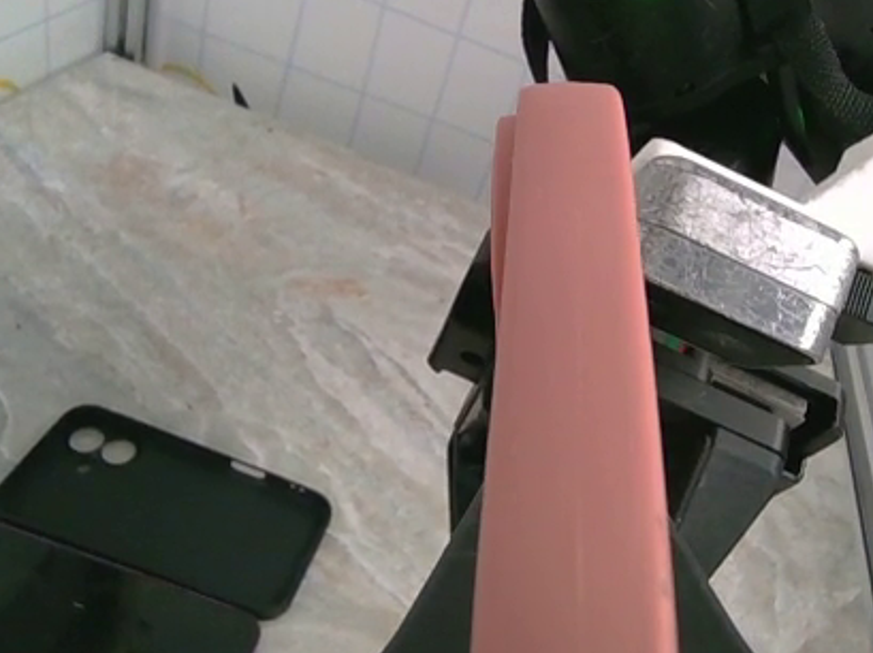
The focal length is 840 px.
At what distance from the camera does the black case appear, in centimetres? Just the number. 41.6
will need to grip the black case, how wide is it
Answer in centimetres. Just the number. 7.4
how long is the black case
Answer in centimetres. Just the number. 15.1
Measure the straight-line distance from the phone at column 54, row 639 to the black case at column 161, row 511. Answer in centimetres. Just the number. 7.4
